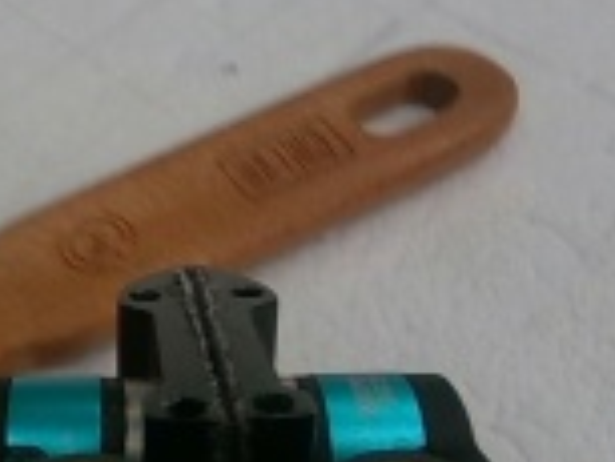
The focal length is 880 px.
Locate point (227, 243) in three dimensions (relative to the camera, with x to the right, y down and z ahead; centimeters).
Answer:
(-1.3, 0.2, 14.1)

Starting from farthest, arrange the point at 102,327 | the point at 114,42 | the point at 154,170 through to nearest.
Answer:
the point at 114,42
the point at 154,170
the point at 102,327

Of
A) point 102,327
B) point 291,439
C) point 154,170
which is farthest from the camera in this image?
point 154,170

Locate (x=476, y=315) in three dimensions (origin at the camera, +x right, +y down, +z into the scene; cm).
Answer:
(2.4, 1.3, 14.1)

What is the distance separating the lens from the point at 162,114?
16.0 cm

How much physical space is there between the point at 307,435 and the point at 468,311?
0.233 ft

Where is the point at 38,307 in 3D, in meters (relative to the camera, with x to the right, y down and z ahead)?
(-0.040, 0.011, 0.124)

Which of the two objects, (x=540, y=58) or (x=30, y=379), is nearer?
(x=30, y=379)

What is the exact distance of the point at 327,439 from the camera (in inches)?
3.10

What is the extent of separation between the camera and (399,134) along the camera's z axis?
15.8cm

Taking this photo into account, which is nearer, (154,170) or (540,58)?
(154,170)

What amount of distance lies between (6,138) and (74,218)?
0.082 ft

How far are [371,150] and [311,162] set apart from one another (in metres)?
0.010

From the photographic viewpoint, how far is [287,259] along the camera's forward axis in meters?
0.144

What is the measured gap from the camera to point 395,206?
15.3cm

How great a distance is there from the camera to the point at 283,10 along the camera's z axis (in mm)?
181

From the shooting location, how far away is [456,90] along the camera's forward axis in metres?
0.166

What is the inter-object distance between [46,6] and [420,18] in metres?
0.074

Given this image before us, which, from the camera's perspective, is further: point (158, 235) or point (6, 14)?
point (6, 14)

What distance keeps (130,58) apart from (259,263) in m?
0.054

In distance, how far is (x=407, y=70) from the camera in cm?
16.7

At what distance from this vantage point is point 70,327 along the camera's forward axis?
119 mm

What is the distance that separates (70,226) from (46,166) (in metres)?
0.016
